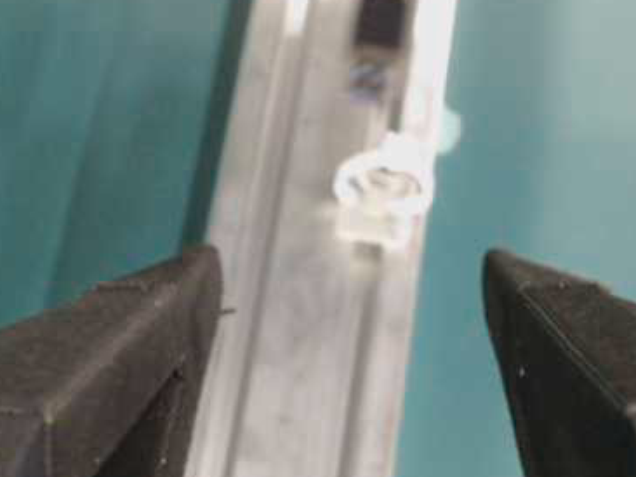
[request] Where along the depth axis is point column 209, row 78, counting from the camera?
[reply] The camera is 0.349 metres from point column 209, row 78.
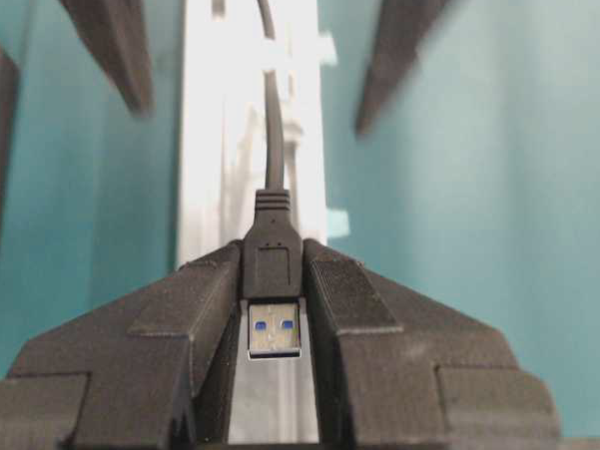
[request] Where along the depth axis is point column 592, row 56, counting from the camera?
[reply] The camera is 0.316 metres from point column 592, row 56.
